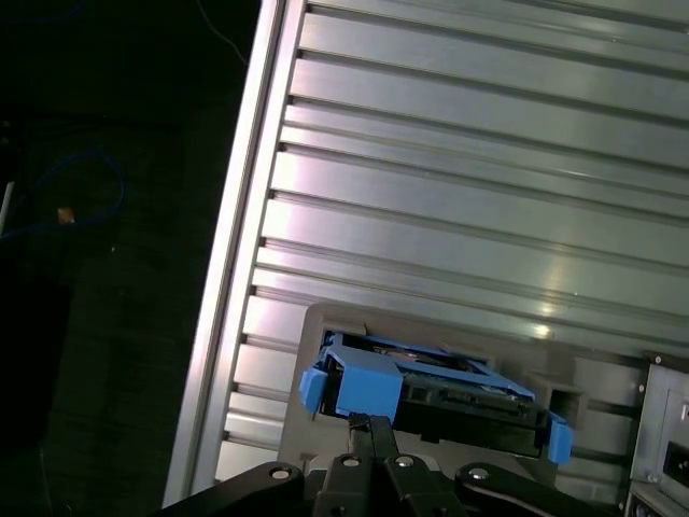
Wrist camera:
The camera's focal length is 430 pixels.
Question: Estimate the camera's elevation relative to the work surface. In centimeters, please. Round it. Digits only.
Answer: 35

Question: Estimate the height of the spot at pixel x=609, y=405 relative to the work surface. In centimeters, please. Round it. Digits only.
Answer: 0

